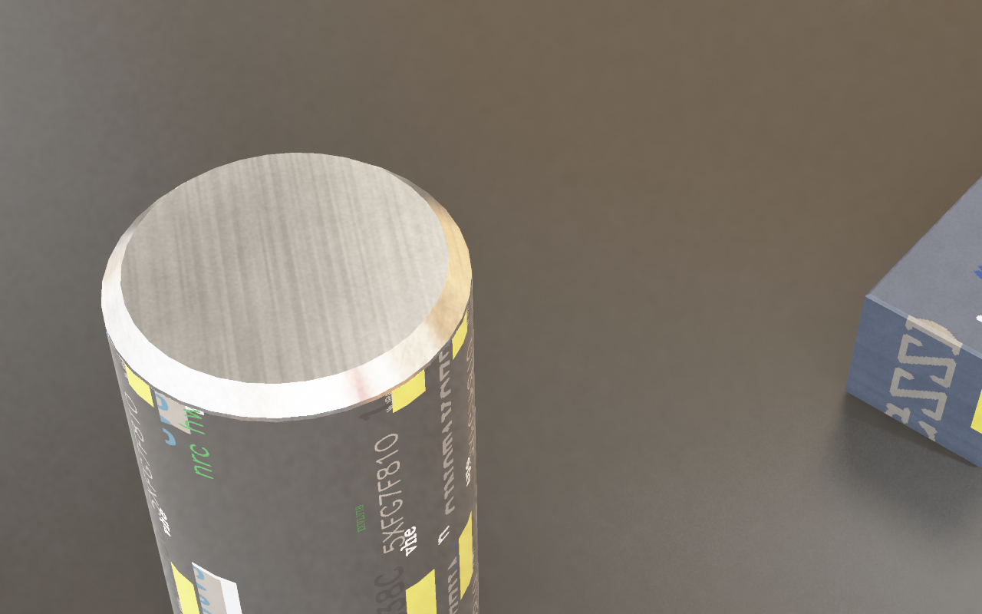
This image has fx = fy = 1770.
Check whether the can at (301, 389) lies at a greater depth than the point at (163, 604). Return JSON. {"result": false}
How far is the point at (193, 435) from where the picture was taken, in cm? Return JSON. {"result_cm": 30.2}
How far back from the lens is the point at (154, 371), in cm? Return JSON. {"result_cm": 29.9}
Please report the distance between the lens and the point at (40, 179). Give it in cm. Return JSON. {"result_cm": 51.0}
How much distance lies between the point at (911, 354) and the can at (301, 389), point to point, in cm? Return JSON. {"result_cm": 18.9}
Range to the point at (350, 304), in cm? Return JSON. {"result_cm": 30.6}
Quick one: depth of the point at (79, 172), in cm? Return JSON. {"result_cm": 51.2}
